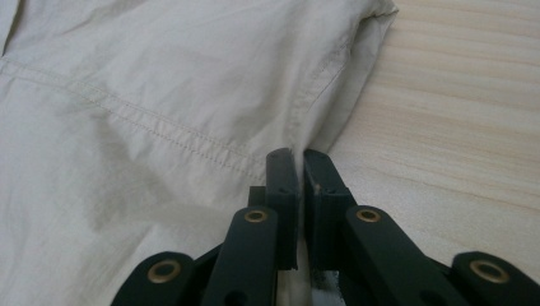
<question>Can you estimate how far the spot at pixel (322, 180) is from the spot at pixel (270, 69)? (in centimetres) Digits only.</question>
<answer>5.8</answer>
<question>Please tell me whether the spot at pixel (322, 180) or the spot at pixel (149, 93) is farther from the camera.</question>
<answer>spot at pixel (149, 93)</answer>
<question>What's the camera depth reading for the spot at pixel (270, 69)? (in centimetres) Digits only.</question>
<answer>11.3</answer>
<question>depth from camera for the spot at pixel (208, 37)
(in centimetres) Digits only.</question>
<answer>12.9</answer>
